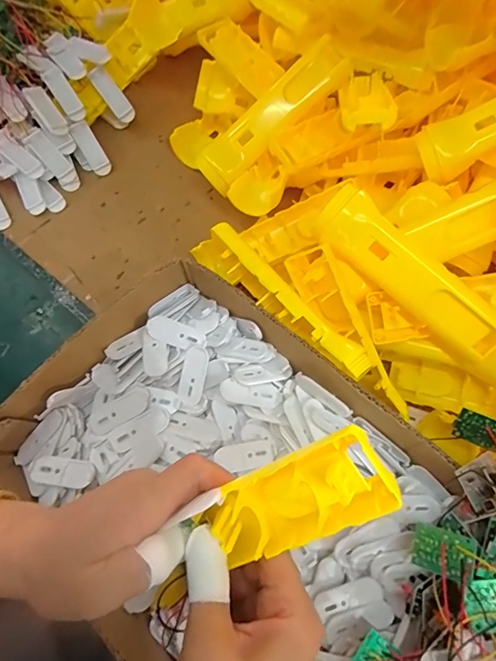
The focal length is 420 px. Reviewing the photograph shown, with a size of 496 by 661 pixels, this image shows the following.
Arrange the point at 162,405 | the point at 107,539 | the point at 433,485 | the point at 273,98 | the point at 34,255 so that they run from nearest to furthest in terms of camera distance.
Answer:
1. the point at 107,539
2. the point at 433,485
3. the point at 162,405
4. the point at 273,98
5. the point at 34,255

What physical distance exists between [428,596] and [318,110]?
407 millimetres

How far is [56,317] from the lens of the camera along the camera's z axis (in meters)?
0.42

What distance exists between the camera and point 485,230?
12.58 inches

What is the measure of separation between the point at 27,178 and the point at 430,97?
1.371 ft

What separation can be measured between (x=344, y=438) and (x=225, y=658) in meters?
0.11

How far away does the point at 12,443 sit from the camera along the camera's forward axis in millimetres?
328

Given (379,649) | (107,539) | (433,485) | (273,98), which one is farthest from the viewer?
(273,98)

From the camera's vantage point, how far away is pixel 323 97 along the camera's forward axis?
0.40m

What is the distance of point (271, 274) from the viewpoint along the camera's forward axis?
0.32 meters

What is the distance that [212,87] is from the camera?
1.531ft

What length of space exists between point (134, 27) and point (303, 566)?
545 millimetres

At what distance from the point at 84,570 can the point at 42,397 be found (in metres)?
0.17

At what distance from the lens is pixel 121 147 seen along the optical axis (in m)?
0.48

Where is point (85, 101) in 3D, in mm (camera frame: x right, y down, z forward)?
(-177, -251, 460)

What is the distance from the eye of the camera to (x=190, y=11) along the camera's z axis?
1.516 feet

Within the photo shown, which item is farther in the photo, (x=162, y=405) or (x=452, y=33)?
(x=452, y=33)

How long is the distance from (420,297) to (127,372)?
238 mm

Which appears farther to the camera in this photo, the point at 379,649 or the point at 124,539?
the point at 379,649

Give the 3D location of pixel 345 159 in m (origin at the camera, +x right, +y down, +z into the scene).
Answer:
(0.093, -0.164, 0.403)

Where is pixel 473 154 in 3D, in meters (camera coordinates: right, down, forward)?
(0.184, -0.144, 0.344)

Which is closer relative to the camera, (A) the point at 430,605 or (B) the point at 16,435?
(A) the point at 430,605

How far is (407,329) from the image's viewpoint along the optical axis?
345 mm
